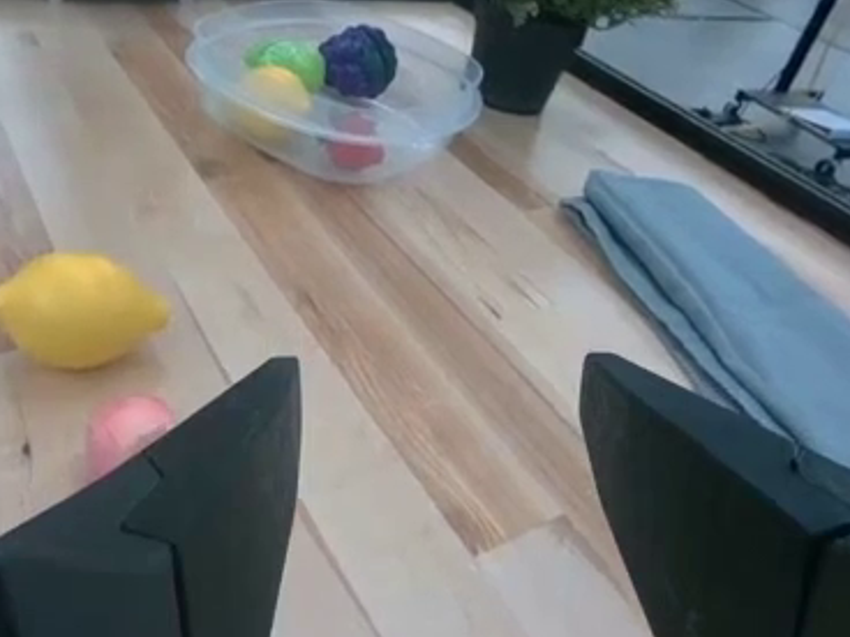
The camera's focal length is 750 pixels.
Question: the small red bumpy fruit at column 356, row 155 or the lemon at column 75, row 308 nearer to camera
Answer: the lemon

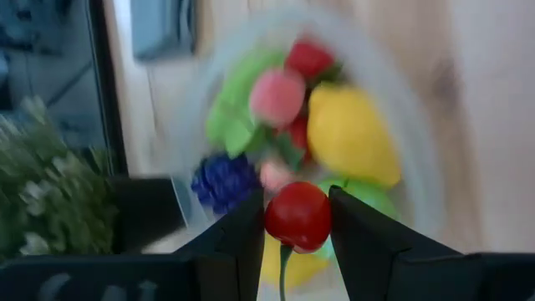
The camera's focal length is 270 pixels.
Question: the lemon at column 349, row 141 or the red strawberry at column 309, row 59 nearer to camera
Answer: the lemon

